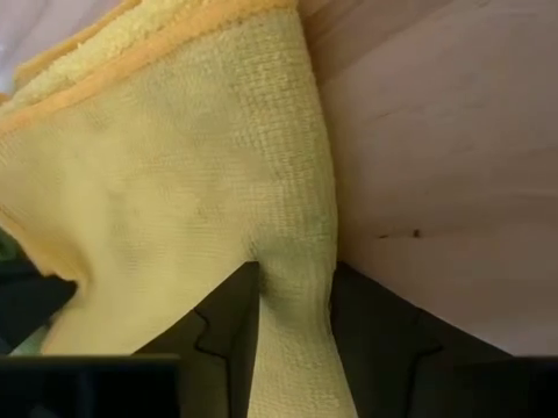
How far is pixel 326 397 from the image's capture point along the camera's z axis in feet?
0.364

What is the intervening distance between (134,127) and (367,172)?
0.077m

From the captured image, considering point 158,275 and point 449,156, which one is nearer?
point 449,156

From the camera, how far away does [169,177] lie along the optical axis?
0.121 metres

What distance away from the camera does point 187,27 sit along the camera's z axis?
0.097 m

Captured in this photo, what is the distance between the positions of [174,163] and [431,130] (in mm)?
75

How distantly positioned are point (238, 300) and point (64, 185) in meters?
0.111

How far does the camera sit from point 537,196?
0.073 meters

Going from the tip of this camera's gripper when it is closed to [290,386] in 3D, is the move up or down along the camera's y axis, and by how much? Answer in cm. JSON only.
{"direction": "down", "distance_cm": 3.5}

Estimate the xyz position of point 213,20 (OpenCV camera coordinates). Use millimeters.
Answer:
(-16, -47, 92)

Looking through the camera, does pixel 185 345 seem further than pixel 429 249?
No

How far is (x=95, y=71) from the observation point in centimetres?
11.9

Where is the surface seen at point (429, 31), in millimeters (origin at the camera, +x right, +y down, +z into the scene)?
(29, -34, 74)

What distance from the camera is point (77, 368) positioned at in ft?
0.111

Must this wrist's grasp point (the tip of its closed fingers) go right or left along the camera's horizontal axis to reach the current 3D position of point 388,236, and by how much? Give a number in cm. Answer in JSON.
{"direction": "right", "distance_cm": 2.1}

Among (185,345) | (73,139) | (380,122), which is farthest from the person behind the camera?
(73,139)

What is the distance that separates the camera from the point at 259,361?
0.117m

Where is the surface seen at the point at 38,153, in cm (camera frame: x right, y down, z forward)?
(-9.6, -2.2, 14.6)

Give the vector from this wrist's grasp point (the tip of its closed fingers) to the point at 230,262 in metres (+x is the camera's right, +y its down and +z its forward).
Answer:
(-0.021, -0.003, 0.006)

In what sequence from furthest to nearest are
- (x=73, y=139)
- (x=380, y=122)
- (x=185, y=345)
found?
(x=73, y=139) → (x=380, y=122) → (x=185, y=345)

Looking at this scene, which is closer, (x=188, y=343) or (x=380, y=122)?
(x=188, y=343)

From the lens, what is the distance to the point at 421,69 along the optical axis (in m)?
0.077

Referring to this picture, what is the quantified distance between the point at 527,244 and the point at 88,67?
13.2 cm

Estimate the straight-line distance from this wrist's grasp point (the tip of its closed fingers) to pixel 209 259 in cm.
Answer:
3.1

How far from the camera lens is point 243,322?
0.070 meters

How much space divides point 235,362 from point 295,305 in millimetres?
44
